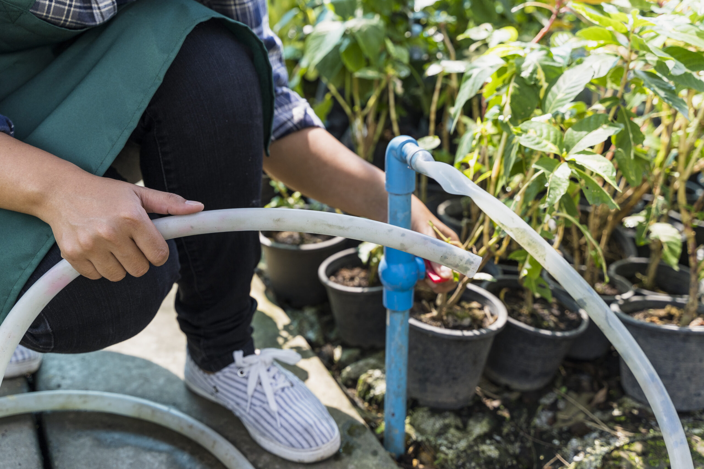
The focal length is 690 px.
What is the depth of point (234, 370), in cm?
99.1
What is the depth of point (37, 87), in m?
0.778
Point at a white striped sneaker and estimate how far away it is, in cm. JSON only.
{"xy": [270, 404], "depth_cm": 95.5}
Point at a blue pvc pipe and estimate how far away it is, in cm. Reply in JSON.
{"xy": [398, 297], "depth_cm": 87.7}
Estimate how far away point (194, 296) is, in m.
0.944
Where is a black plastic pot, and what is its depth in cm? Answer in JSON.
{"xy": [451, 356], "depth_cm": 108.2}
